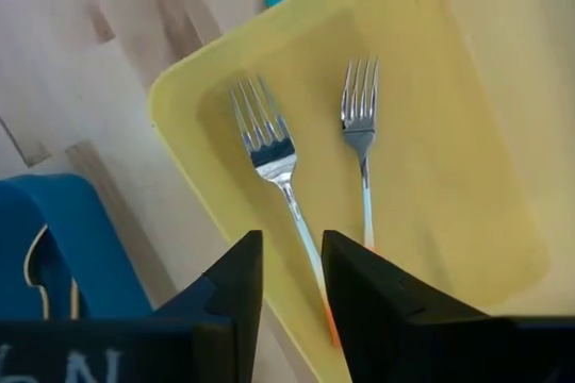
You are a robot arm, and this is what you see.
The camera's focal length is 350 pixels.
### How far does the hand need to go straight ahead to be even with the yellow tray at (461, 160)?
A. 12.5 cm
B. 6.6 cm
A

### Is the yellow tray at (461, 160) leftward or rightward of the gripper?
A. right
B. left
A

